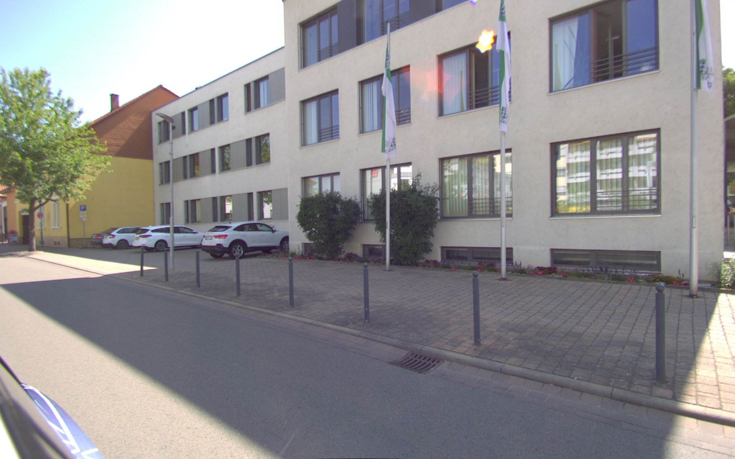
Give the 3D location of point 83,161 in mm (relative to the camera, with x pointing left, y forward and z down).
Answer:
(18244, 25046, -4235)

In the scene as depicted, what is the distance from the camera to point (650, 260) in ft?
31.0

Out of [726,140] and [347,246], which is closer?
[726,140]

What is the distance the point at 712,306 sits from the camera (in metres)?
6.15

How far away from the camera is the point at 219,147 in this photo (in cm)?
2558

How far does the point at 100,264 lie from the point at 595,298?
18.5 m

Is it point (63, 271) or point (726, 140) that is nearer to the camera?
point (726, 140)

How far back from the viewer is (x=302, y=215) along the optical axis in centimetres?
1376

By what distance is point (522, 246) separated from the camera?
422 inches

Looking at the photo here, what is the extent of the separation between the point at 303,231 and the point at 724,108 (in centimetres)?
1352

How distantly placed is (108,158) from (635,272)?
3425 centimetres

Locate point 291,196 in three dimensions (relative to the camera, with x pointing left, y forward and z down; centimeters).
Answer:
(313, 1704, -137)

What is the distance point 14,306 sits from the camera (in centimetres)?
760

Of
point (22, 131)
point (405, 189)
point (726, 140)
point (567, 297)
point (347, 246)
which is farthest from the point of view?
point (22, 131)

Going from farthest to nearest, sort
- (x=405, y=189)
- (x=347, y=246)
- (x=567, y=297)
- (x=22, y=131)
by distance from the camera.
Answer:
(x=22, y=131)
(x=347, y=246)
(x=405, y=189)
(x=567, y=297)

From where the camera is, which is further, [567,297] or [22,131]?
[22,131]

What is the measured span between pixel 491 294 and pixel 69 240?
1245 inches

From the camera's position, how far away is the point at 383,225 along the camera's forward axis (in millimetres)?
11556

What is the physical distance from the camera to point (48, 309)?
23.7 feet

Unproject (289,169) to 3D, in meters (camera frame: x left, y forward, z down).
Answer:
(3.23, 17.05, -2.55)

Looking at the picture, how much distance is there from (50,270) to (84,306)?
9.85m

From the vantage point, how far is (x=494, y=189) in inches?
449

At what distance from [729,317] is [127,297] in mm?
10936
